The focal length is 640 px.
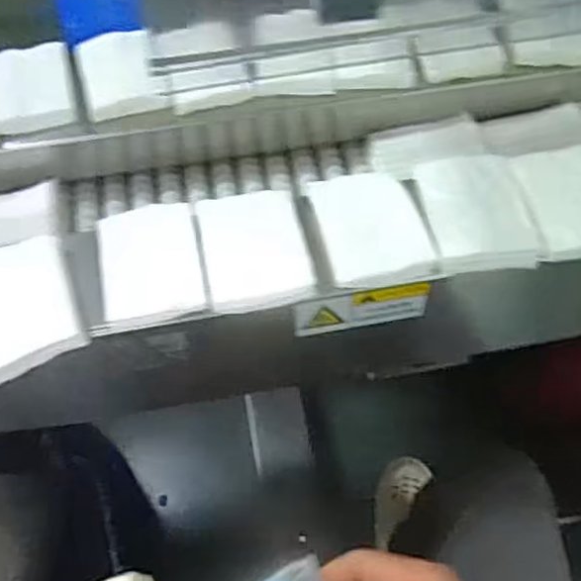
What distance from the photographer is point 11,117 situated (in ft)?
1.893

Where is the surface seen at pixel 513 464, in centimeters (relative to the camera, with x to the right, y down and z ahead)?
(22.9, 17.9, 65.8)

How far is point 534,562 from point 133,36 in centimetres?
63.1

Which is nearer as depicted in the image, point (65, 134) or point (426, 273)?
point (426, 273)

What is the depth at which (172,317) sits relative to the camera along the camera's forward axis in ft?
1.487

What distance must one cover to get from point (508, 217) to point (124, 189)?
0.361 meters

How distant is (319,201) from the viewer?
507mm

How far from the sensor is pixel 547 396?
1.304 meters

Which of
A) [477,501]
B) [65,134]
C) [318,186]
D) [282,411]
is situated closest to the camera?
[318,186]

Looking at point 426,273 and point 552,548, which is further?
point 552,548

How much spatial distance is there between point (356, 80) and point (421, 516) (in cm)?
46.6

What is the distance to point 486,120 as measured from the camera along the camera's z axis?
62.8 cm

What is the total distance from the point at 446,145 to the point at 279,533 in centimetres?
82.8

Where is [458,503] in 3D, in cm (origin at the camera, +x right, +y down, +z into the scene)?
(17.6, 22.2, 66.6)

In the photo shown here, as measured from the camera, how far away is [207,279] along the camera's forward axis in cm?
46.8

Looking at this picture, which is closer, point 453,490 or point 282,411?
point 453,490

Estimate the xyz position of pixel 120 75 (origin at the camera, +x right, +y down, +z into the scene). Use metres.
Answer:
(-0.158, -0.199, 0.593)

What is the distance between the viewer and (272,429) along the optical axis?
1.219 m

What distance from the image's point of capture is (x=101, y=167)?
638 millimetres

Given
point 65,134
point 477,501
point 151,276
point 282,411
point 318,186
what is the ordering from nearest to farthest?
point 151,276 → point 318,186 → point 65,134 → point 477,501 → point 282,411

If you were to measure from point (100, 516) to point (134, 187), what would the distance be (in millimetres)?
600

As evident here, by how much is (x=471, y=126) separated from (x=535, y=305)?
1.027ft

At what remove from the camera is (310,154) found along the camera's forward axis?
645 millimetres
